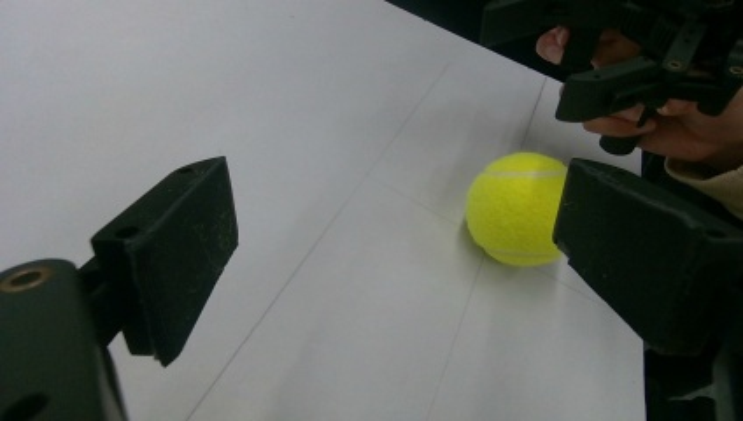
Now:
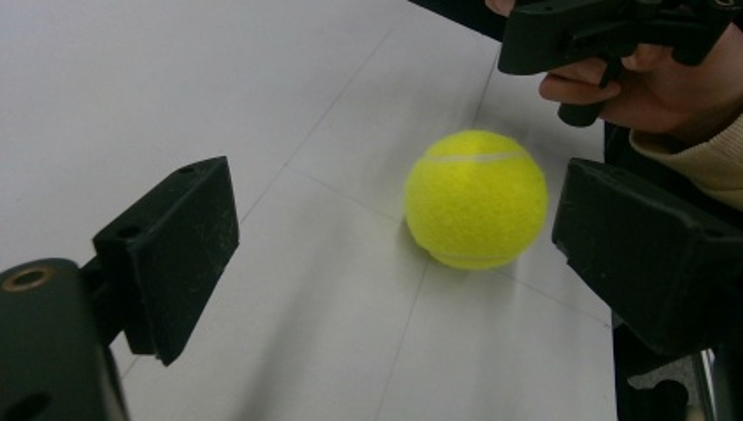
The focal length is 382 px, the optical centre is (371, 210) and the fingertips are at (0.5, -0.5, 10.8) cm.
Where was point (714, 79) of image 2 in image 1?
[737, 120]
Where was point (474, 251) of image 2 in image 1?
[525, 248]
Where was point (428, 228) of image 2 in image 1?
[487, 229]
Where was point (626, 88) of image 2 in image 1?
[661, 124]
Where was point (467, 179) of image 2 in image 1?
[522, 190]
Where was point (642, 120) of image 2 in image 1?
[677, 149]
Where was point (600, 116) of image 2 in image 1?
[638, 146]
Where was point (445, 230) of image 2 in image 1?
[502, 230]
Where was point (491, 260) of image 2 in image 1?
[539, 257]
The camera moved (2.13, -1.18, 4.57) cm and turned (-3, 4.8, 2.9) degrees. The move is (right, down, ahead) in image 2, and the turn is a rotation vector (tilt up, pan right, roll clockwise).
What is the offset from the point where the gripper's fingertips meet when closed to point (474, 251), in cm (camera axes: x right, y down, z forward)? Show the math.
In image 1: (525, 248)
Lens distortion: small
Corrected for the turn = (525, 248) rotated by (3, -4.8, -2.9) degrees = (490, 220)
Shift in y = 220 - 251 = -31 px
Pixels from centre = 220 - 210 = 10 px
Depth = (focal length * move down - pixels from centre * move ahead) / shift = (382 * (-1.18) - 10 * 4.57) / (-31) = (-450.76 - 45.7) / (-31) = -496.46 / (-31) = 16.0 cm
Right of the camera = (x - centre x) * depth / focal length = (474 - 371) * 16.0 / 382 = 4.3 cm
Down from the camera = (y - centre y) * depth / focal length = (251 - 210) * 16.0 / 382 = 1.7 cm
Offset = (right, down, depth) - fingertips = (4.3, 1.7, 16.0) - (0.5, -0.5, 10.8) = (3.8, 2.2, 5.2) cm
Would closing now pinch that exact spot? no
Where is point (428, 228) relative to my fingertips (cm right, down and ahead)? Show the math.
In image 1: (487, 229)
Lens distortion: small
Corrected for the turn = (487, 229) rotated by (3, -4.8, -2.9) degrees = (453, 204)
Shift in x = 453 - 428 = 25 px
Pixels from centre = 453 - 371 = 82 px
Depth = (focal length * move right - pixels from centre * move ahead) / shift = (382 * 2.13 - 82 * 4.57) / 25 = (813.66 - 374.74) / 25 = 438.92 / 25 = 17.6 cm
Right of the camera = (x - centre x) * depth / focal length = (428 - 371) * 17.6 / 382 = 2.6 cm
Down from the camera = (y - centre y) * depth / focal length = (228 - 210) * 17.6 / 382 = 0.8 cm
Offset = (right, down, depth) - fingertips = (2.6, 0.8, 17.6) - (0.5, -0.5, 10.8) = (2.1, 1.3, 6.8) cm
Would closing now pinch that exact spot? no
